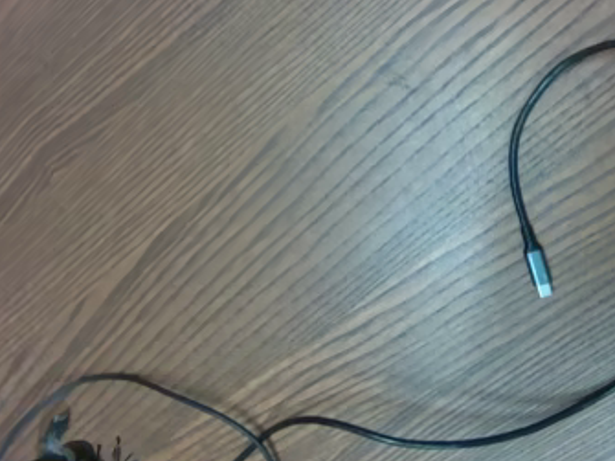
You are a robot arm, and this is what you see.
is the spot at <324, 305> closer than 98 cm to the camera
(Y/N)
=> Y
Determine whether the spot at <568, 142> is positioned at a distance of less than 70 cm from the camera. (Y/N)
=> Y
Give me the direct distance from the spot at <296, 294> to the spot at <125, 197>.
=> approximately 14 cm
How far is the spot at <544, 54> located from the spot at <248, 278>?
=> approximately 23 cm
